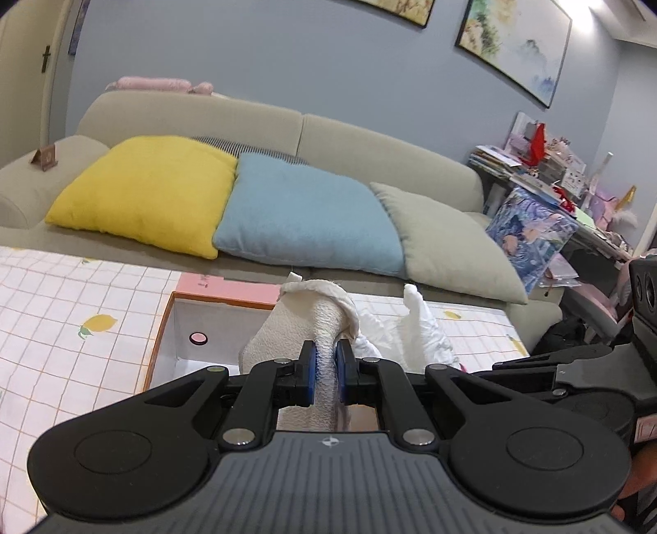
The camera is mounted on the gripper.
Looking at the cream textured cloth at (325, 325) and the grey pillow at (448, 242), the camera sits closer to the cream textured cloth.
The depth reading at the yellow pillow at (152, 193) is 51.9 centimetres.
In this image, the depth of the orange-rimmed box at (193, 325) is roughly 32.7 centimetres.
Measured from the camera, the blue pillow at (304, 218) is 61.4 centimetres away.
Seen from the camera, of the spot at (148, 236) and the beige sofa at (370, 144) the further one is the beige sofa at (370, 144).
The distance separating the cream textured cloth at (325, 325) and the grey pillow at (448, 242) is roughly 65.6 centimetres.
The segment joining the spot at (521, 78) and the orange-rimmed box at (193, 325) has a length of 192.5 centimetres.
